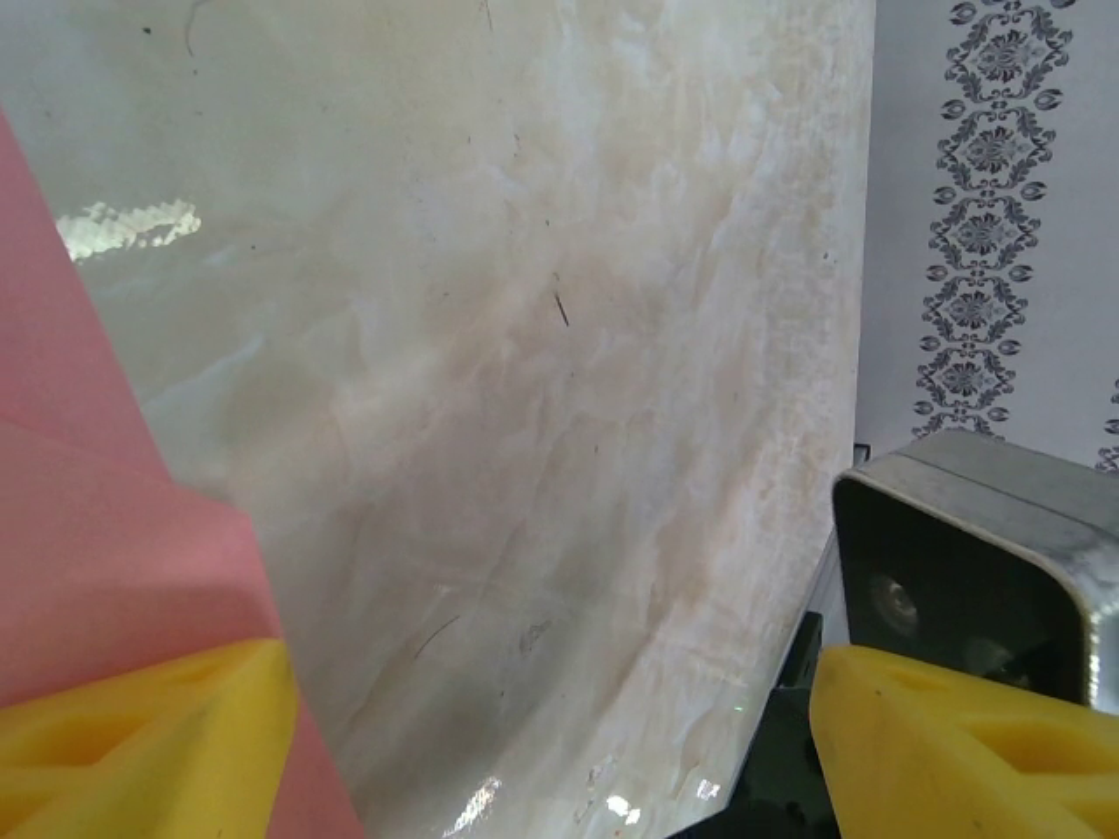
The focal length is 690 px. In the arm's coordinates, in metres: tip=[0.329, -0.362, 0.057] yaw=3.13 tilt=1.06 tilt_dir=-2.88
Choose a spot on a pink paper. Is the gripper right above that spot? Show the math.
Pink paper: pixel (130, 572)
Going straight down, the gripper lands at: (342, 603)
Error right in the picture ≈ -0.032 m
Error up in the picture ≈ 0.018 m
Picture right, in the arm's axes = (cos(yaw), sin(yaw)) = (cos(3.13), sin(3.13)) = (-1.000, 0.012)
Picture up, in the arm's axes = (-sin(yaw), cos(yaw)) = (-0.012, -1.000)
Move = error right × picture right + error up × picture up = -0.032 × (-1.000, 0.012) + 0.018 × (-0.012, -1.000) = (0.032, -0.018) m
Target = tip + move = (0.329, -0.362) + (0.032, -0.018) = (0.361, -0.380) m
Length of the move = √(0.032² + (-0.018)²) = 0.037 m
Lined up (within 0.02 m)? 0.037 ≥ 0.02, so no
